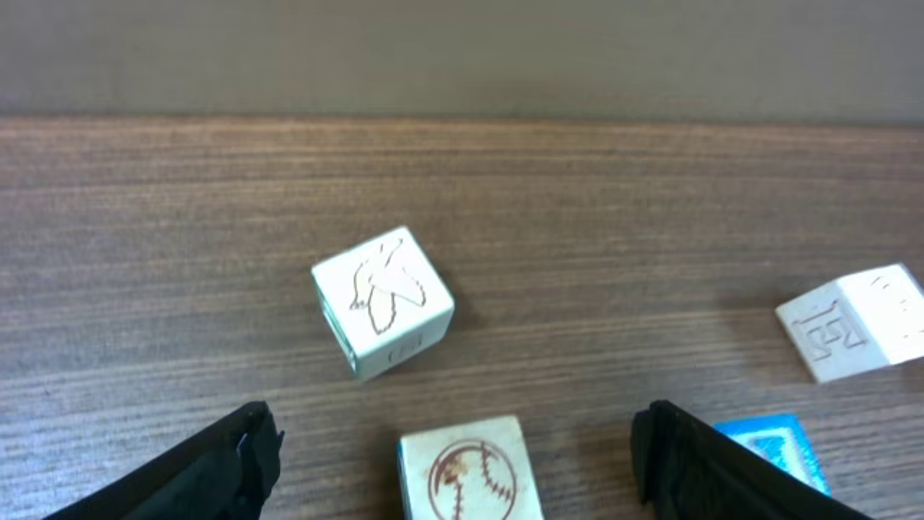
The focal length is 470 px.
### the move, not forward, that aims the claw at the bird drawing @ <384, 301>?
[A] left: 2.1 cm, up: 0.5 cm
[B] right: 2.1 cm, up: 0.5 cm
A

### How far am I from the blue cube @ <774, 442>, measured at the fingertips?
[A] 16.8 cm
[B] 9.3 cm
B

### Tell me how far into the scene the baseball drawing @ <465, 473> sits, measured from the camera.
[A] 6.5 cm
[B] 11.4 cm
B

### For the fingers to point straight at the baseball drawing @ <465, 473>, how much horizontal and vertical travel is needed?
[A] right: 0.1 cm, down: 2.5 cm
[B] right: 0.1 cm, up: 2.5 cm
A

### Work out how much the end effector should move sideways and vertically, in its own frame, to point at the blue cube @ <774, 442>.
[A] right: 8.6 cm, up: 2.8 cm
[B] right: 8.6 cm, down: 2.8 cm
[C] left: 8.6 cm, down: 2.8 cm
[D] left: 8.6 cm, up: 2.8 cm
B

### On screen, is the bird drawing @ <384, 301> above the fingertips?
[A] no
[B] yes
B

